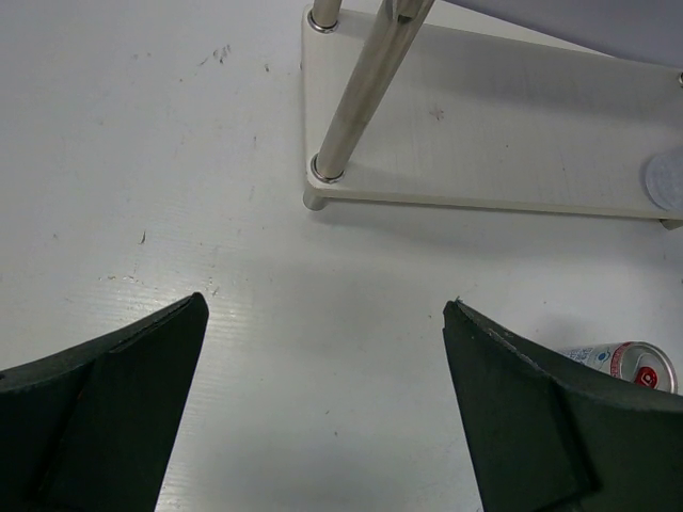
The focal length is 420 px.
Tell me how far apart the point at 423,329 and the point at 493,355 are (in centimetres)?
31.4

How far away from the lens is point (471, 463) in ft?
1.263

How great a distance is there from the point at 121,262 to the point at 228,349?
0.119 meters

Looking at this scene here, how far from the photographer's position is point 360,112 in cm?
26.8

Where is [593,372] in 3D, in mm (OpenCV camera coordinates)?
(52, 23, 85)

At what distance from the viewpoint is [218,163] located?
403 mm

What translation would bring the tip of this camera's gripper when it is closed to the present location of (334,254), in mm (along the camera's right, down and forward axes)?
(1, -22, 258)

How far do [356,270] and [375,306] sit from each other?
0.039 metres

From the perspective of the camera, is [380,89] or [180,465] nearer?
[380,89]

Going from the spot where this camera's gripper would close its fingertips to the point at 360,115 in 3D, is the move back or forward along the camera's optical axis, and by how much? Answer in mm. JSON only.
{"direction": "forward", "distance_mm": 123}

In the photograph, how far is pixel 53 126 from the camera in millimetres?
375

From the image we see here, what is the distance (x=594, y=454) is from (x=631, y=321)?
1.664 feet

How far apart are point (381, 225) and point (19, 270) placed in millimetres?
321

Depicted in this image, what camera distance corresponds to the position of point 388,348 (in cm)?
39.6

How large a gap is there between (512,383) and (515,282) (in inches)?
15.31

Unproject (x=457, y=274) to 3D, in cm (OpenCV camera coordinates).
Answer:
(12.2, 1.7, 43.4)

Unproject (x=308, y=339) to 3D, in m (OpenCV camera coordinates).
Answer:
(-0.028, 0.074, 0.380)

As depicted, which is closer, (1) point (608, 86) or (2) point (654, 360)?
(2) point (654, 360)

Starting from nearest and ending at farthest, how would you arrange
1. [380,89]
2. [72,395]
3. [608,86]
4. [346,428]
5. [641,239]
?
[72,395]
[380,89]
[346,428]
[608,86]
[641,239]

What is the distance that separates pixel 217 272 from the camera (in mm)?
376

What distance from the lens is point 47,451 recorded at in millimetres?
70

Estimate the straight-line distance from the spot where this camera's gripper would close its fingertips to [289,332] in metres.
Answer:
0.237

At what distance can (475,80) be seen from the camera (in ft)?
1.401

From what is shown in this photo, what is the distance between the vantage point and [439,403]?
1.290ft

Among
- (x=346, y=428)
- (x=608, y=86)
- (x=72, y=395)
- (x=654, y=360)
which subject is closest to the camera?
(x=72, y=395)

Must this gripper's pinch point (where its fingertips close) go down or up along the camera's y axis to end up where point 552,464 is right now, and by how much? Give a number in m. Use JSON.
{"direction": "down", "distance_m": 0.019}

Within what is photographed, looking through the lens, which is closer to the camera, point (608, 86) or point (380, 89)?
point (380, 89)
